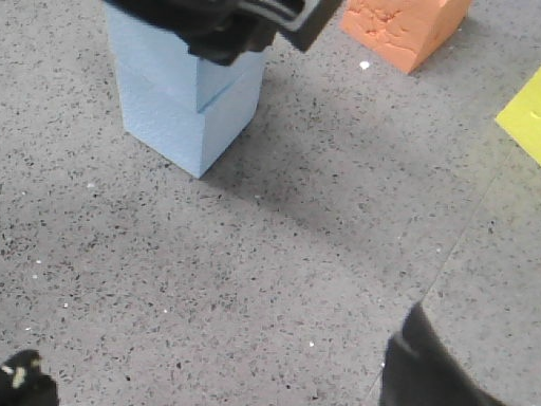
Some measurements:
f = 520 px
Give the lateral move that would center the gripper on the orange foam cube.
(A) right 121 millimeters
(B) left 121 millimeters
A
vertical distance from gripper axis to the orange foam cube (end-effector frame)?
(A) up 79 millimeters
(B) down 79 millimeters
A
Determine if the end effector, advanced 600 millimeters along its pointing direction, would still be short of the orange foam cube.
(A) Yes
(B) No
B
